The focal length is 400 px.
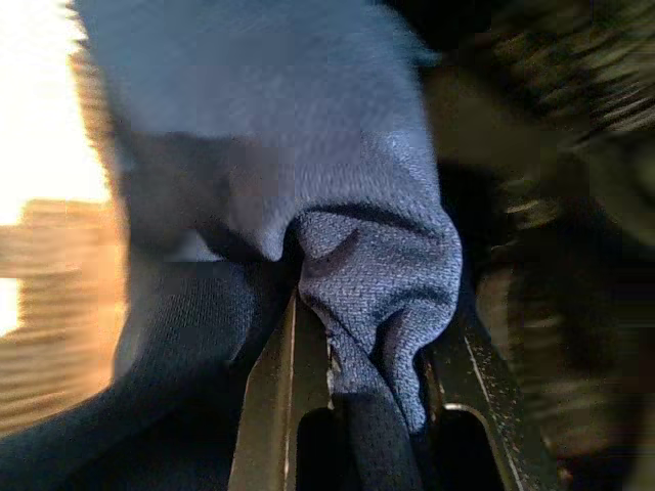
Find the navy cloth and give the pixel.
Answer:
(367, 286)

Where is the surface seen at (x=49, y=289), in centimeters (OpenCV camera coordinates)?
(-10.5, 1.7, 15.0)

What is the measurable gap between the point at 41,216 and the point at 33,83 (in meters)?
0.050

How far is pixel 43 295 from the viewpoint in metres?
0.149

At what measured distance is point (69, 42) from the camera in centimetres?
15.5

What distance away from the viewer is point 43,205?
15.1 centimetres

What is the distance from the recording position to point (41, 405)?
0.145 metres

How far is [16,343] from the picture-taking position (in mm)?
144

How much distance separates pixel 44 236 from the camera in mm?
151

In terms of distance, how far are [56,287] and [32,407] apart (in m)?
0.044

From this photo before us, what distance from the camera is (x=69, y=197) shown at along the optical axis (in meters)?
0.156

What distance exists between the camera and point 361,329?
8.1 cm

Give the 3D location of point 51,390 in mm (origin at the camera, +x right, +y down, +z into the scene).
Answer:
(-102, 54, 147)
